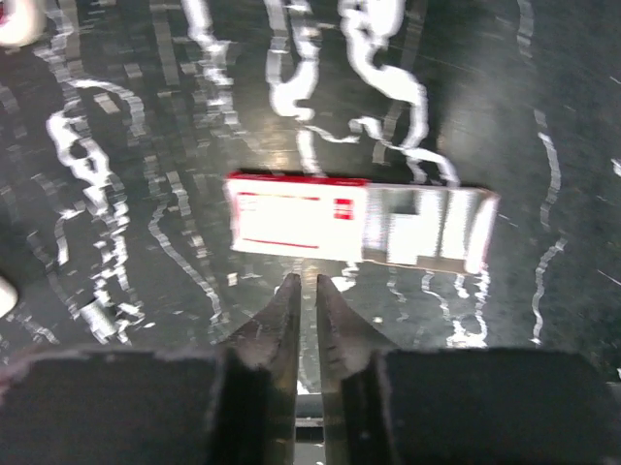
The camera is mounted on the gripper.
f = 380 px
To be in line with the small red-and-white cardboard box at 302,218, the fingertips should slide 4 millimeters left.
The approach depth from the fingertips to the small red-and-white cardboard box at 302,218 is about 44 millimeters.
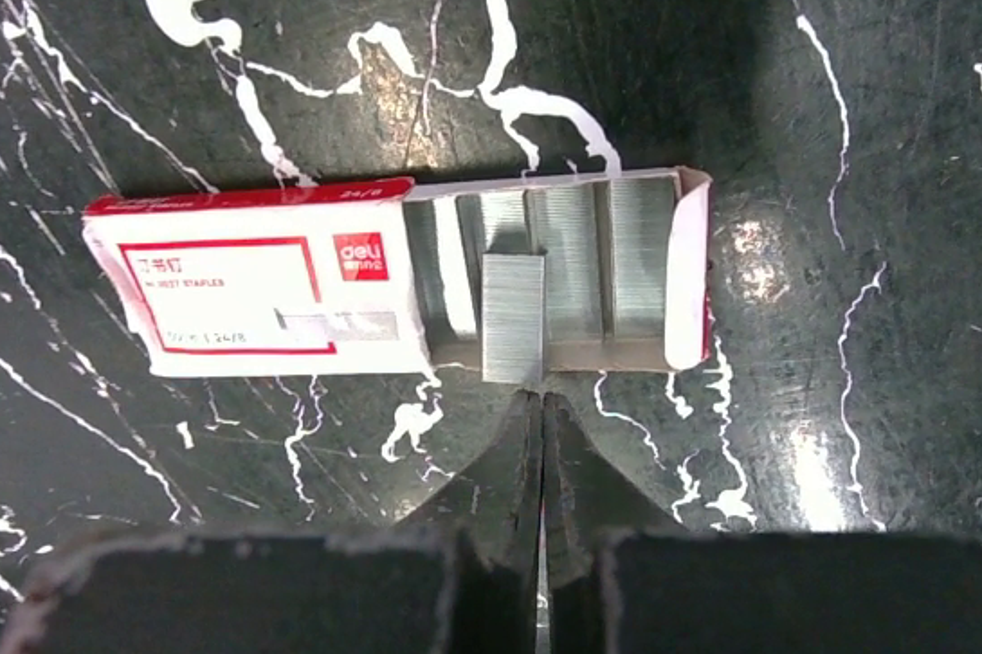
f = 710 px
To be in line with the open box at 393,280, the fingertips should slide 30 millimeters left.
The approach depth from the fingertips to the open box at 393,280 is about 15 millimeters.
